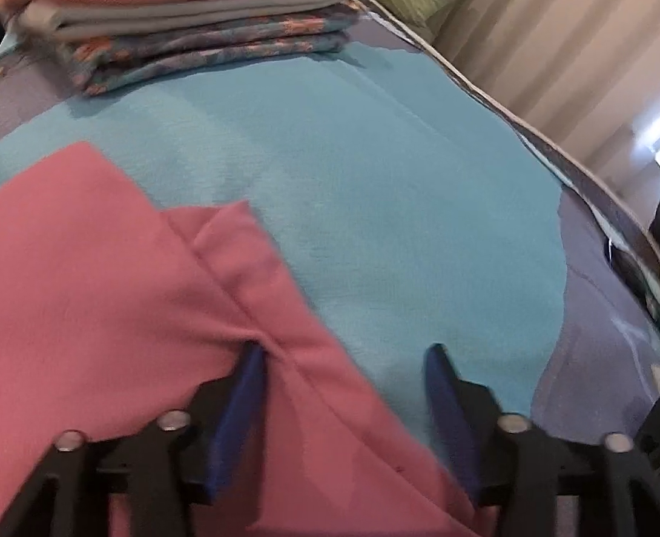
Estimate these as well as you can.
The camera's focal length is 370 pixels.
- The surface at (79, 283) from the surface at (570, 51), distance (m)?
- 1.107 m
- The surface at (218, 259) from the surface at (146, 400), distance (m)?
- 0.046 m
- The surface at (432, 181) from the surface at (240, 282), distance (m)?
- 0.126 m
- which one closer to camera, the surface at (149, 82) or the surface at (79, 283)?
- the surface at (79, 283)
- Could you estimate how far the surface at (240, 282) is from the camera (m)?
- 0.108 m
